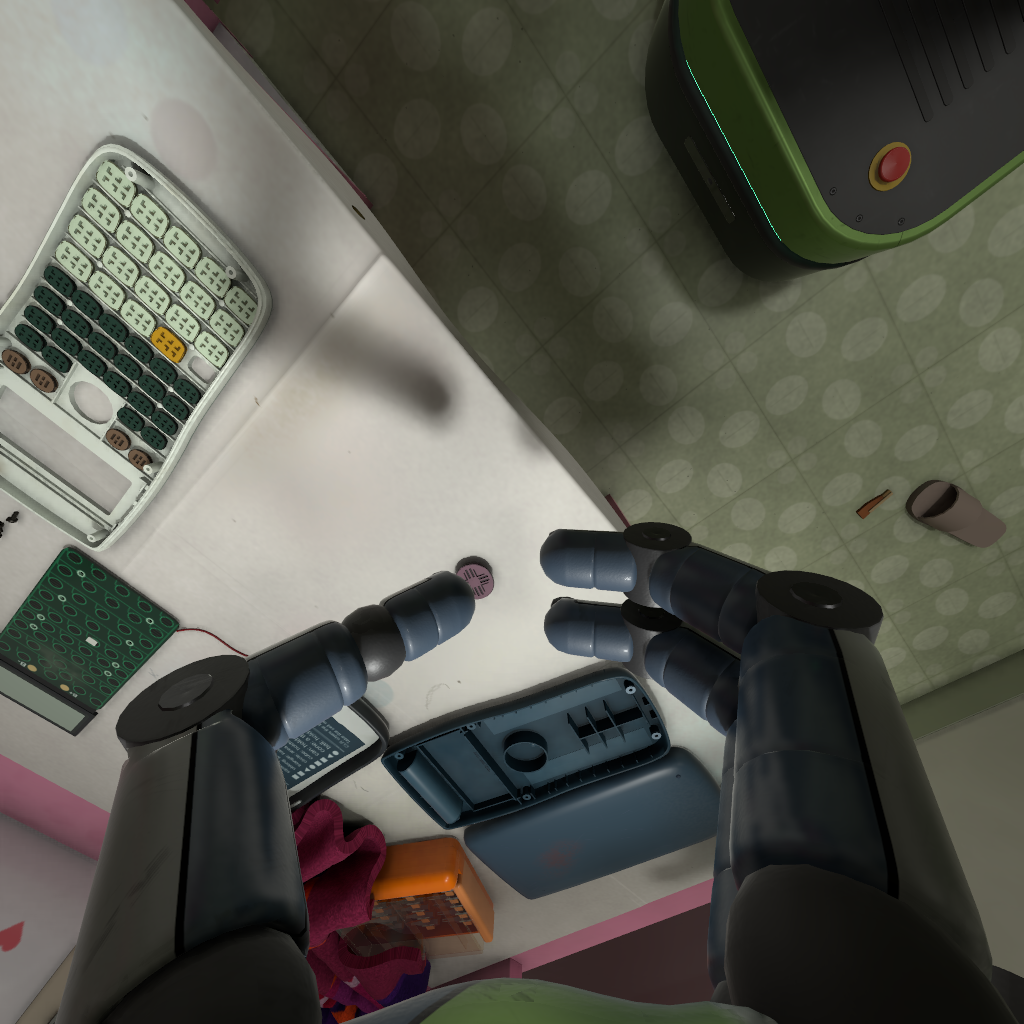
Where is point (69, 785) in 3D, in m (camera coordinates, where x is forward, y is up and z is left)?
(0.256, -0.184, 0.298)

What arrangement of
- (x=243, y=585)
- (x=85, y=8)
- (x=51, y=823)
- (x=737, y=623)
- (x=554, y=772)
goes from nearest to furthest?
(x=737, y=623) → (x=85, y=8) → (x=243, y=585) → (x=554, y=772) → (x=51, y=823)

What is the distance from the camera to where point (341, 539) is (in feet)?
0.60

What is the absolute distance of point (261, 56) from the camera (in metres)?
0.64

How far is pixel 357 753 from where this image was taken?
0.23 meters

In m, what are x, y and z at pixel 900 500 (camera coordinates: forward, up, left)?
(0.887, 0.027, -0.905)

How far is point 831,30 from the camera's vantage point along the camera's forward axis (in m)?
0.43

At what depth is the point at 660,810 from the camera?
23.0cm

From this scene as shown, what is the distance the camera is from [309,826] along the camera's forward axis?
236mm

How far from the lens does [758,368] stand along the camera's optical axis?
2.599 feet

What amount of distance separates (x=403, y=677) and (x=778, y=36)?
29.82 inches

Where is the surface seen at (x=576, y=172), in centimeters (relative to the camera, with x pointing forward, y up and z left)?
(68.2, 60.9, -11.6)

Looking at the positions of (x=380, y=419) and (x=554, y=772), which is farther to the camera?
(x=554, y=772)

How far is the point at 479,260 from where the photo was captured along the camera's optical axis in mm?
736

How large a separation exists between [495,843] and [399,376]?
0.29 meters

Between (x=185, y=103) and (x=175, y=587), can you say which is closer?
(x=185, y=103)

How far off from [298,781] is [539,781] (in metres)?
0.15

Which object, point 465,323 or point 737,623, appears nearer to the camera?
point 737,623

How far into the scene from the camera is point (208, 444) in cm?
16.7

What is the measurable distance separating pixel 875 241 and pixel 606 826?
29.02 inches

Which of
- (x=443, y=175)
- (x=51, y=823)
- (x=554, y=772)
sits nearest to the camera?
(x=554, y=772)

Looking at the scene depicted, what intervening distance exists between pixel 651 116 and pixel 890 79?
313 millimetres

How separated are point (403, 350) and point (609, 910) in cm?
41.3
